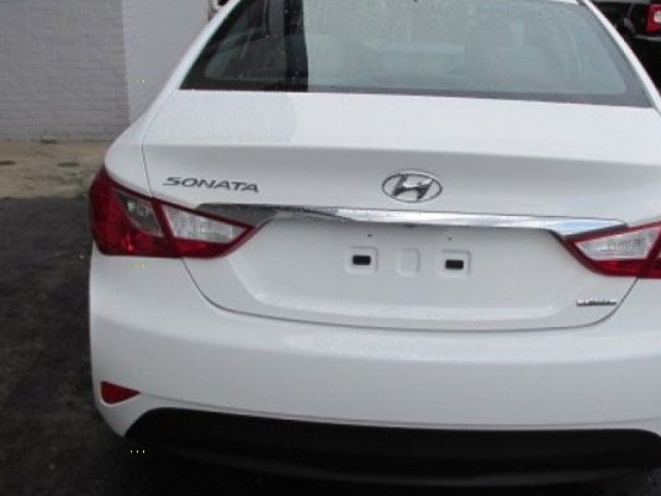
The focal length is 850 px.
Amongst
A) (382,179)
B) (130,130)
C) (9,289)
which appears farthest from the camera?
(9,289)

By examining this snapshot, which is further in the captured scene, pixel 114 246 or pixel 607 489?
pixel 607 489

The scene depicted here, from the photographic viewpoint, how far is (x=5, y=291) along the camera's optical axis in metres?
4.28

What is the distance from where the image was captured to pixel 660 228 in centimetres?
207

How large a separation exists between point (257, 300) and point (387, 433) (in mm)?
465

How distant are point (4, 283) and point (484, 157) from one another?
3102 millimetres

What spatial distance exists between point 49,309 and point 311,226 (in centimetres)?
238

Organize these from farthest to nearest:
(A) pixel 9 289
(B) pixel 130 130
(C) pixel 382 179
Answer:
(A) pixel 9 289 > (B) pixel 130 130 > (C) pixel 382 179

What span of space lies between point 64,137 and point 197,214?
5723 millimetres

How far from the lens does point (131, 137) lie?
235cm

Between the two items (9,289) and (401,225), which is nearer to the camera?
(401,225)

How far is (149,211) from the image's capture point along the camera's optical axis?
2.18 meters

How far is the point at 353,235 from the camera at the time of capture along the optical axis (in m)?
2.10

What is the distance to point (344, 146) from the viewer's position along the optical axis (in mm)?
2102

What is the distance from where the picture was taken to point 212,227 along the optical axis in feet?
7.05

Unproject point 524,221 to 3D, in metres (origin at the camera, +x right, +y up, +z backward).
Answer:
(0.47, 0.06, -2.04)

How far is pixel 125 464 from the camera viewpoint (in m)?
2.97

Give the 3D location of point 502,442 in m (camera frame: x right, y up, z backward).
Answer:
(0.43, -0.48, -2.12)

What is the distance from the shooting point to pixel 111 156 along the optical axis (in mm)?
2329

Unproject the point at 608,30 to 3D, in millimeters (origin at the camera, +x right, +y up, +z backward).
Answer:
(1026, 803, -3053)

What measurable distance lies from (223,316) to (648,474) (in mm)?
1647

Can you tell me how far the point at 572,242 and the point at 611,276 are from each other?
0.14 metres

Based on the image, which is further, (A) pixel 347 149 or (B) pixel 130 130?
(B) pixel 130 130
